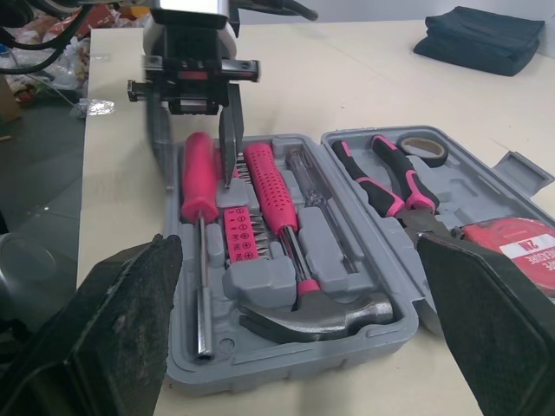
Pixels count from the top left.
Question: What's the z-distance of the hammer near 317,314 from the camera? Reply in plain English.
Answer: That's 0.159m.

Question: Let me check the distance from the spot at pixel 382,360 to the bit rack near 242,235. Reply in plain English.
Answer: roughly 0.099m

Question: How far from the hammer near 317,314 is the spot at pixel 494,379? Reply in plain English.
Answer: I get 0.097m.

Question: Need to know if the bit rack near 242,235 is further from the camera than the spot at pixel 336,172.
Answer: No

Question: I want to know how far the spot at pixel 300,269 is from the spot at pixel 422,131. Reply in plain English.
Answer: About 0.204m.

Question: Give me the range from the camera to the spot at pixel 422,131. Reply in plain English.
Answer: It's roughly 0.314m from the lens.

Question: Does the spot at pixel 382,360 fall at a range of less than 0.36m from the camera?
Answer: Yes

